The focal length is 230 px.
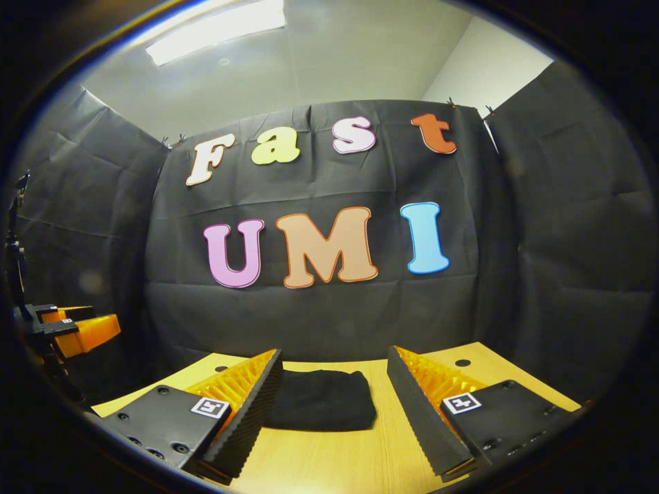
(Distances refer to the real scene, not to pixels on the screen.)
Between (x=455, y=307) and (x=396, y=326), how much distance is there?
0.246 metres

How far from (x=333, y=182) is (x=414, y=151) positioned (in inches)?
16.10

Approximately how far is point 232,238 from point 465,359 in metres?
1.047

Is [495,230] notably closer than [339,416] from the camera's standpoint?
No

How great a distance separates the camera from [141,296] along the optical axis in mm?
886

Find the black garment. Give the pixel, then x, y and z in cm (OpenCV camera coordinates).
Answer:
(322, 409), at (-1.7, 45.1, 42.1)

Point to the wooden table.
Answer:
[332,460]

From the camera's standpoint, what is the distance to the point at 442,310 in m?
0.738

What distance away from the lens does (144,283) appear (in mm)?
909

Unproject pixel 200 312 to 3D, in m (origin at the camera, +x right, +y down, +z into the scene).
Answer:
(-0.581, 0.317, 0.852)

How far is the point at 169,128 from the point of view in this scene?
1447 millimetres

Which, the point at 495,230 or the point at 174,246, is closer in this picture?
the point at 495,230

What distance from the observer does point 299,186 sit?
2.949 ft

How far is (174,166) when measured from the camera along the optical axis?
1.046 metres

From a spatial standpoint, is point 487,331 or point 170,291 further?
point 170,291

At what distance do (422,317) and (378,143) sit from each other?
84.2cm

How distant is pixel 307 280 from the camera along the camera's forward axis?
2.669ft

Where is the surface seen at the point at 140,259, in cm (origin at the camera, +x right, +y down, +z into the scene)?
(-103.5, 3.9, 91.2)

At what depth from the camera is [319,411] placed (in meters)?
0.411
